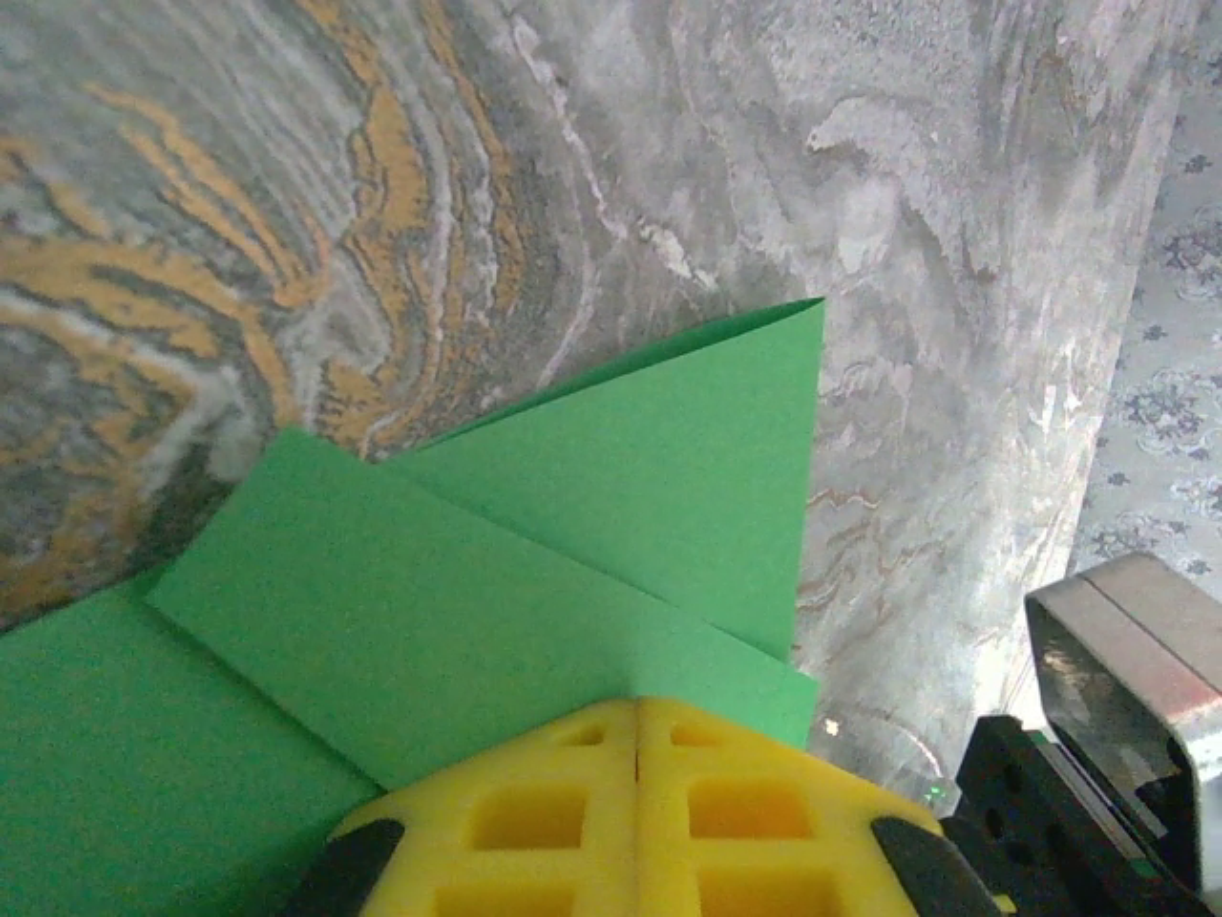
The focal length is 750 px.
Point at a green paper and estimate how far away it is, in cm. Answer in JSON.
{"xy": [417, 631], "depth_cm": 6.2}
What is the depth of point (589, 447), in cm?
7.4
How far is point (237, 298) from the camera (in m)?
0.049
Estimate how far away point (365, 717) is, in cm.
6.1
